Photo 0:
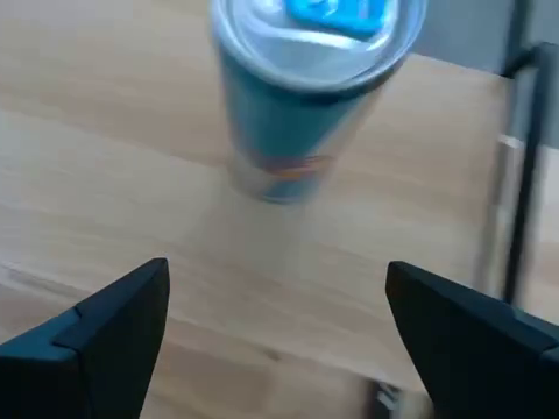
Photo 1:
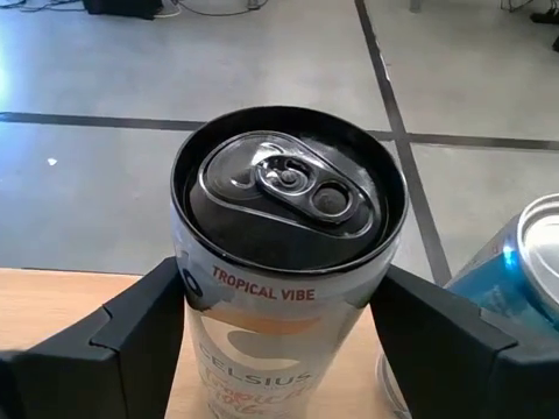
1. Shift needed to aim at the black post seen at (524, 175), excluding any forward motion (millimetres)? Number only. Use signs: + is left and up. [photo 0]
-131, +4
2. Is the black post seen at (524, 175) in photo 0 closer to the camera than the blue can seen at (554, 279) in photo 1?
No.
